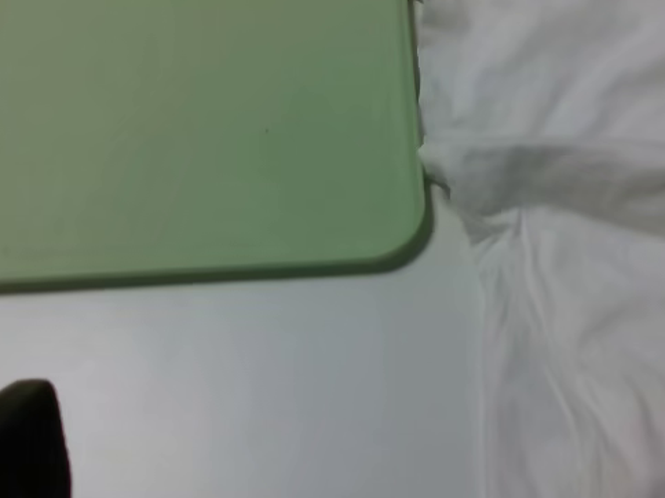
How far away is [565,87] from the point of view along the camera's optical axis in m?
0.470

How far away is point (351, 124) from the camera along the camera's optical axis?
463 millimetres

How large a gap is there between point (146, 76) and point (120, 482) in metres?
0.220

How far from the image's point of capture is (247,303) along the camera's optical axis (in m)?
0.426

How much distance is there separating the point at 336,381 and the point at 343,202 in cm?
9.6

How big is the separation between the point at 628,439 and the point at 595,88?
195mm

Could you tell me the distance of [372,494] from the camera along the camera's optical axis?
1.283 feet

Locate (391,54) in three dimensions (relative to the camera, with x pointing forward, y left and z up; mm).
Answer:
(481, -34, 113)

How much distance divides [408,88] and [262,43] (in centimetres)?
9.0

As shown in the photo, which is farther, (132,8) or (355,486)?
(132,8)

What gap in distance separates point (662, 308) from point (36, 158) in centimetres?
33.7

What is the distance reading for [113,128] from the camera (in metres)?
0.465

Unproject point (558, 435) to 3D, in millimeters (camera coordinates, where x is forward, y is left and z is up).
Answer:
(398, -107, -88)

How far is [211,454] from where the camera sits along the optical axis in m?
0.399

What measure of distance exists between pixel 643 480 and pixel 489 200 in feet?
0.498

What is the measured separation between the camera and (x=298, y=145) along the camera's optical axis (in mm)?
459

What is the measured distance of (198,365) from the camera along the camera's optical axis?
415 millimetres

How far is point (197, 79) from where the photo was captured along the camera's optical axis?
0.476m

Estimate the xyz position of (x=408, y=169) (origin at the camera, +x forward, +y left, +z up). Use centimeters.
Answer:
(45.2, -4.1, 4.3)
